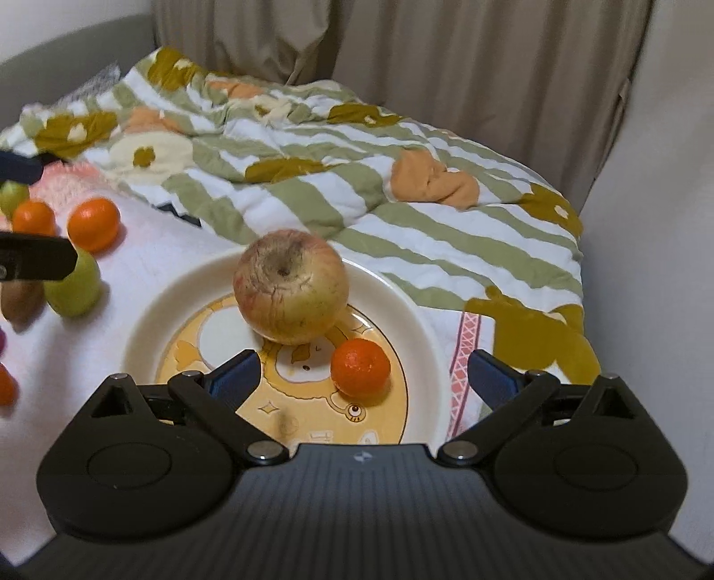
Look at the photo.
**Check whether the width of the apple at (291,287) is under 3 cm.
A. No
B. Yes**
A. No

**distance the green fruit at (74,288) and the small orange at (360,367)
A. 10.2 cm
B. 95.6 cm
C. 45.4 cm
D. 21.5 cm**
D. 21.5 cm

**Compute the depth of the plate at (415,330) in camera coordinates.
A. 38.0 cm
B. 21.3 cm**
B. 21.3 cm

